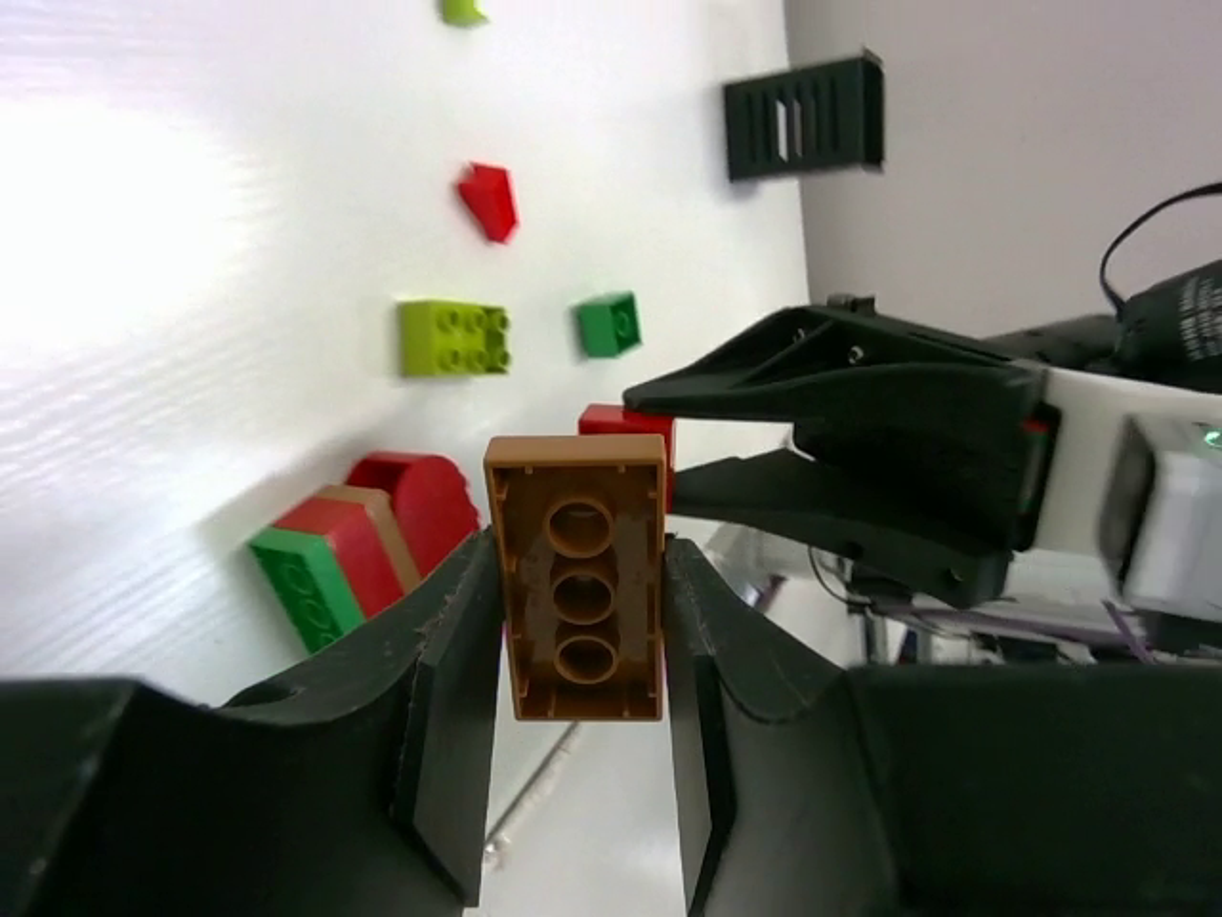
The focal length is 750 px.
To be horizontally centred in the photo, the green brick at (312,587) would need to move right.
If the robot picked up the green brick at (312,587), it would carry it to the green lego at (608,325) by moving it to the right in the frame.
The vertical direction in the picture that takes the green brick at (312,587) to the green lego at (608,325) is up.
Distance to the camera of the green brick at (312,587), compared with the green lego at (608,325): closer.
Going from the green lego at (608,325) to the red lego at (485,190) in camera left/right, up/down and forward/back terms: 54mm left, 46mm up and 85mm back.
